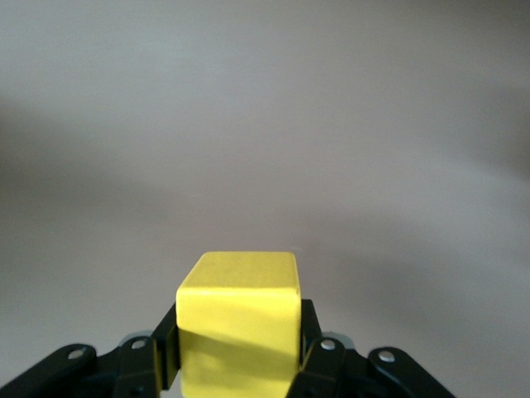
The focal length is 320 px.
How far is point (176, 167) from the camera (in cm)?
42.4
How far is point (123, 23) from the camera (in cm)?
39.5
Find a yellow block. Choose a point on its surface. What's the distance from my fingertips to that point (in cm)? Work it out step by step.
Where the fingertips would meet: pixel (246, 317), depth ~ 16.4 cm
Yellow block: pixel (238, 298), depth ~ 13.4 cm
Forward = object depth - fingertip depth = 13.4 - 16.4 = -3.0 cm
Right of the fingertips ~ -0.1 cm
Down from the fingertips ~ -1.9 cm
Total distance = sqrt(forward**2 + right**2 + down**2) = sqrt((-3.0)**2 + (-0.1)**2 + (-1.9)**2) = 3.6 cm
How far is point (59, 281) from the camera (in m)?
0.48
